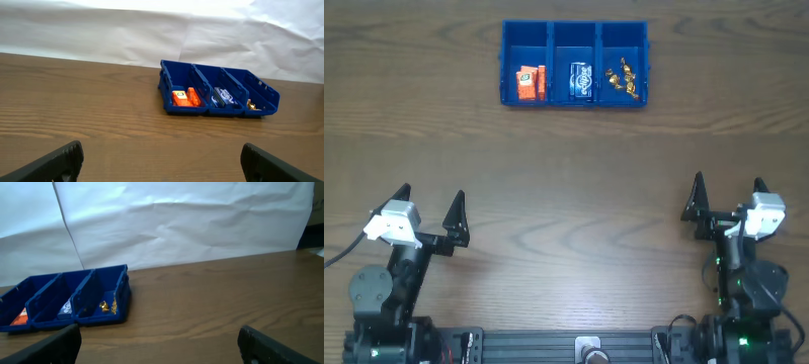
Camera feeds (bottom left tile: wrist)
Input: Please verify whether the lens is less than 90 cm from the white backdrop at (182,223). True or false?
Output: True
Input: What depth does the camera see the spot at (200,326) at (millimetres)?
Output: Maybe 343 mm.
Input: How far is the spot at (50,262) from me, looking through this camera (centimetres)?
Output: Around 59.9 cm.
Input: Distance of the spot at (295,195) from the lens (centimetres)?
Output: Looks like 51.4 cm.
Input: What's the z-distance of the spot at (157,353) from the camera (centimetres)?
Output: It's 29.9 cm away.
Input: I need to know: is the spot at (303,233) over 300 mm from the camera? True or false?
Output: True
